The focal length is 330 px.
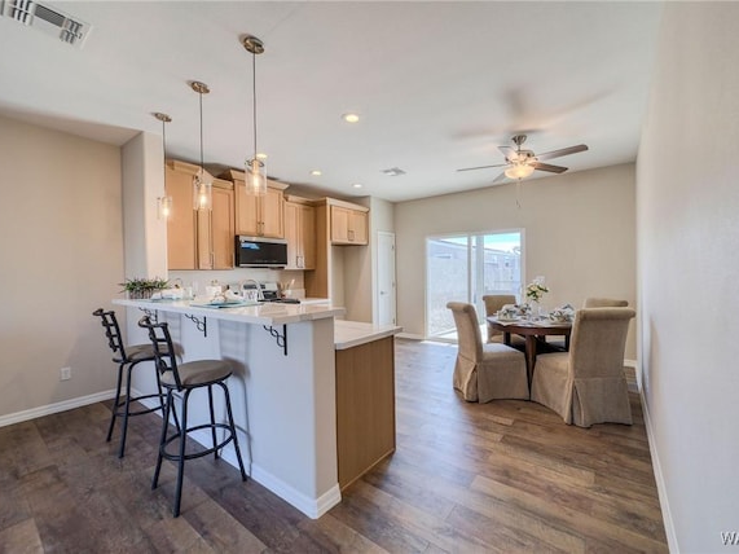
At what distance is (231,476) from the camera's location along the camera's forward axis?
2172mm

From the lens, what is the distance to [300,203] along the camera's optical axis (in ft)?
17.8

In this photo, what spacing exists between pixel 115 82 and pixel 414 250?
16.0 feet

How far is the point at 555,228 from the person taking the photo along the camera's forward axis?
192 inches

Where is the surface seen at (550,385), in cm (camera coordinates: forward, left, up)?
(306, -169, -100)

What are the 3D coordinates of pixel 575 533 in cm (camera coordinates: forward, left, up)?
(162, -102, -127)

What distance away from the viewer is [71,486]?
7.02 feet

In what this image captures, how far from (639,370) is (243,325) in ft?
12.8

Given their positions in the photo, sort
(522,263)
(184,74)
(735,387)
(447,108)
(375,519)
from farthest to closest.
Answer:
(522,263) > (447,108) > (184,74) > (375,519) > (735,387)

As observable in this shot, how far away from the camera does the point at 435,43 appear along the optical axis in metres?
2.02

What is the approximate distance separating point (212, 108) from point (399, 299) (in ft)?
15.2

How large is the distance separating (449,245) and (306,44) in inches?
177

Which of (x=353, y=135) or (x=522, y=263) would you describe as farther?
(x=522, y=263)

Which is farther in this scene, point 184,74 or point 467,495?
point 184,74

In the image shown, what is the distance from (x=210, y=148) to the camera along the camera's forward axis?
378cm

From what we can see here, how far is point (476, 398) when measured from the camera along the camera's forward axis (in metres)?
3.29

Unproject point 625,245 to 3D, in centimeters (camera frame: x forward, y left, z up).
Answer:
(434, -342, 42)

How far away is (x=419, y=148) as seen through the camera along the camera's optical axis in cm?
374

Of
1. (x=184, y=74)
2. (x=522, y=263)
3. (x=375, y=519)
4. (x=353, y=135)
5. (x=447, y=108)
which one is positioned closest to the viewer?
(x=375, y=519)

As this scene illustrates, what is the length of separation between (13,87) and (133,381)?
277cm

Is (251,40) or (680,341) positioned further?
(251,40)

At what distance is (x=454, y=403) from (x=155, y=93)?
12.1 ft

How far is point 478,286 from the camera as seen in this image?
5.75 meters
